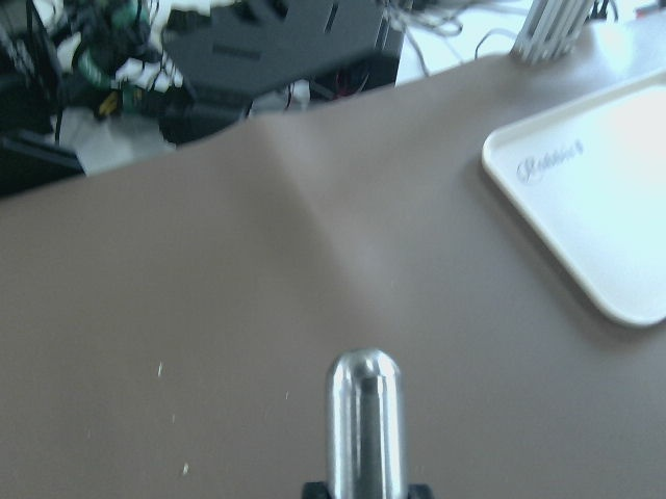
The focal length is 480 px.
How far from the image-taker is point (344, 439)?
0.377 ft

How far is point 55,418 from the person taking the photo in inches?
12.90

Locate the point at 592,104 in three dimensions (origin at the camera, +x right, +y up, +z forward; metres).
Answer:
(0.276, 0.158, 0.515)

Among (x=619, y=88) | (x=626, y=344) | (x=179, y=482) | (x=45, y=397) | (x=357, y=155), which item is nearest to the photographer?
(x=179, y=482)

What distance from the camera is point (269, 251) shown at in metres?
0.404

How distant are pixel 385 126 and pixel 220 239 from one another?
0.203 m

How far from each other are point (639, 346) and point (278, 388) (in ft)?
0.920

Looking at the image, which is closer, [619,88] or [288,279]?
[288,279]

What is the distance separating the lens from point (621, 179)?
46.4 cm

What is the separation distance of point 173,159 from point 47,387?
21.7 centimetres

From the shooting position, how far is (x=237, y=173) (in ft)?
1.455

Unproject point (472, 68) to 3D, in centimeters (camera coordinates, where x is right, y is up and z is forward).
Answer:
(15.3, 20.3, 53.2)

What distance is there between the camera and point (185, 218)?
41.5 cm

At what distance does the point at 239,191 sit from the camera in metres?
0.433

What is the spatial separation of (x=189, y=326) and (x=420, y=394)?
0.178 m

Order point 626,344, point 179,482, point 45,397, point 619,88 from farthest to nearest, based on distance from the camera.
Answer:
point 619,88 → point 626,344 → point 45,397 → point 179,482

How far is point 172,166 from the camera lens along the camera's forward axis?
17.42 inches

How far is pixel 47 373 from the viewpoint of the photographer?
0.342 meters

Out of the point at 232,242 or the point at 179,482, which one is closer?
the point at 179,482

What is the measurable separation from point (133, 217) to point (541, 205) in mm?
361

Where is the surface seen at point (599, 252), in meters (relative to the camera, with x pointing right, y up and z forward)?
(0.231, 0.000, 0.419)

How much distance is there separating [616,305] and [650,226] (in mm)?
100

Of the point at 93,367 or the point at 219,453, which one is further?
the point at 93,367
